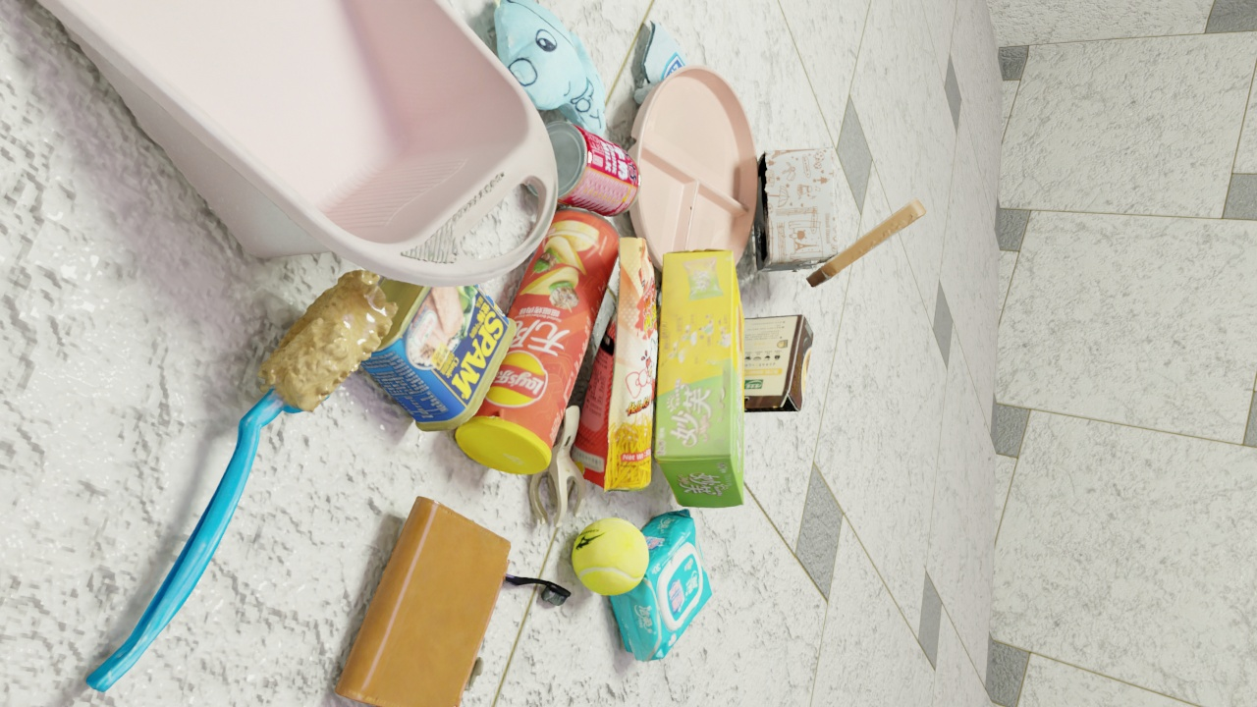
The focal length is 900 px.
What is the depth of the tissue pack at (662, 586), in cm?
86.2
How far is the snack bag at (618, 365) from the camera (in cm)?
76.0
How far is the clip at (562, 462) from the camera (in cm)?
73.4
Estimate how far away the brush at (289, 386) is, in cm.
48.6
